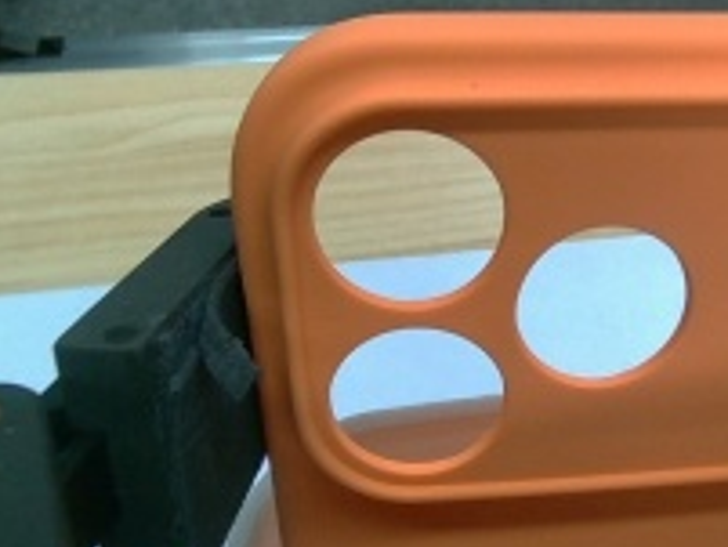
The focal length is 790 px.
Of pixel (349, 537) and pixel (179, 16), is the latter farther from the camera?
Yes

Find the distance between pixel (632, 429) and the camera. (in inches) Number only.
3.0

Between pixel (298, 16) and pixel (374, 396), which is nearer the lens?
pixel (374, 396)

How far is pixel (660, 110) from where the picture was taken in inches? Number only.
2.3

